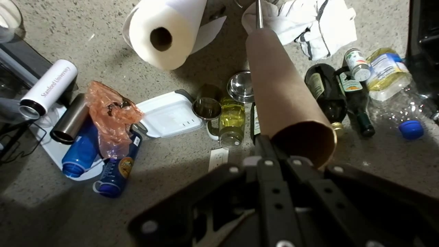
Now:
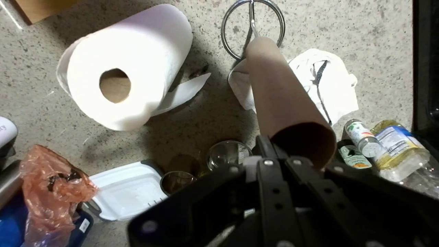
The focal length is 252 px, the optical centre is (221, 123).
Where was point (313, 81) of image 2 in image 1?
[316, 17]
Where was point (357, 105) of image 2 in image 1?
[356, 36]
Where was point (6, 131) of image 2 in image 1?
[70, 71]
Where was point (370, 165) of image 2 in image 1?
[361, 87]
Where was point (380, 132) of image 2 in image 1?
[375, 59]
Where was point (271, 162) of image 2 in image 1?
on the gripper
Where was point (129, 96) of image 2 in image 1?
[171, 46]
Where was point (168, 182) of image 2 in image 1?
[197, 107]
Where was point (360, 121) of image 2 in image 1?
[359, 50]
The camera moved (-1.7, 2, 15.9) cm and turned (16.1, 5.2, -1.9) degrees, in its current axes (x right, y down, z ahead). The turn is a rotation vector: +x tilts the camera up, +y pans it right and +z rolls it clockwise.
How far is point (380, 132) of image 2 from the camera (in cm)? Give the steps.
Match in image 1: (375, 59)
Lens distortion: small
With the camera's turn undone = (375, 59) rotated by (-16.1, -5.2, 1.9) degrees = (342, 137)
Shift in x = 342 - 380 = -38 px
Pixels from centre = 342 - 221 = 121 px
Depth = (focal length * move right - pixels from centre * move ahead) / shift = (252 * (-1.7) - 121 * 15.9) / (-38) = (-428.4 - 1923.9) / (-38) = -2352.3 / (-38) = 61.9 cm
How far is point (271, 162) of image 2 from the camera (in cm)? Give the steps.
Match in image 1: it moves with the camera, so can't triangulate
Depth by eye: about 12.7 cm
